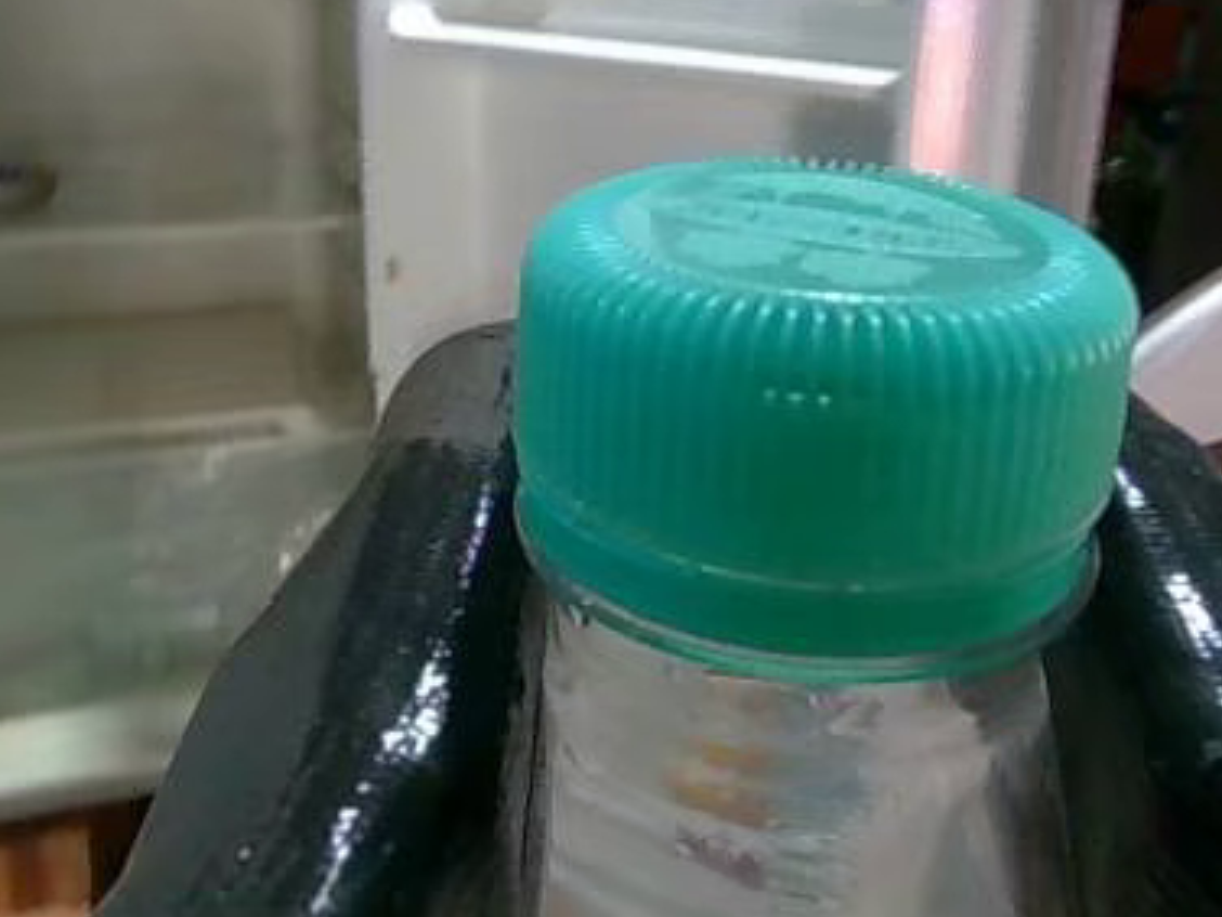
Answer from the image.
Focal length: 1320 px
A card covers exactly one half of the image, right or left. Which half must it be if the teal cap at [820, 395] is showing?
left
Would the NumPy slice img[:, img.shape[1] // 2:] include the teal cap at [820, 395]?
yes
